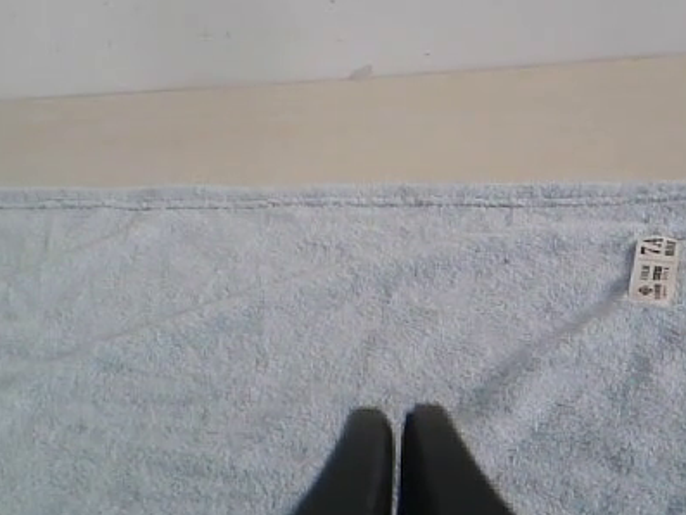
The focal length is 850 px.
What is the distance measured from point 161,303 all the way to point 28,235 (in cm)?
15.2

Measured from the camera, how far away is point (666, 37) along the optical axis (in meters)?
0.61

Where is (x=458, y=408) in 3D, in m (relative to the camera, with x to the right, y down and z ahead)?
(0.051, 0.066, 0.372)

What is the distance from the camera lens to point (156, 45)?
73.8 cm

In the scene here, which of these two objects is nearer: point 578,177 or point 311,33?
point 578,177

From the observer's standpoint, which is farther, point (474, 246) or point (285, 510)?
point (474, 246)

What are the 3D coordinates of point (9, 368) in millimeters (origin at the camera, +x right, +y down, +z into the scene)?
(-170, 57, 455)

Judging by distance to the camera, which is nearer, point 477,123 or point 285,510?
point 285,510

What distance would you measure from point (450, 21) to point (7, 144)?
37.4 cm

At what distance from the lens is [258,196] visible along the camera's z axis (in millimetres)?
561

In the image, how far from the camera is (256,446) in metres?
0.38

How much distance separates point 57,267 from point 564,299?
12.08 inches

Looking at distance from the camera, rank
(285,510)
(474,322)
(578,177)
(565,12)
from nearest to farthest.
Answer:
(285,510)
(474,322)
(578,177)
(565,12)

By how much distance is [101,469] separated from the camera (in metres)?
0.38

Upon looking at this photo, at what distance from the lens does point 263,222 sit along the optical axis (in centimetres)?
53.4

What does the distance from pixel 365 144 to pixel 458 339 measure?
22.9cm

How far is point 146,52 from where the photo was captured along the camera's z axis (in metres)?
0.74

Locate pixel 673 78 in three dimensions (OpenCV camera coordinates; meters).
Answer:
(0.234, -0.127, 0.591)

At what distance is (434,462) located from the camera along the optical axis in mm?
99

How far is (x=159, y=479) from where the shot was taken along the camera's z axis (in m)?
0.37

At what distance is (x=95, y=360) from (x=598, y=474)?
253 mm

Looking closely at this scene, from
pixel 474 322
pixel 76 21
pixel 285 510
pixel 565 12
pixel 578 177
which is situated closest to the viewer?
pixel 285 510

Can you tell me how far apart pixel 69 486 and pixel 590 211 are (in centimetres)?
30.0
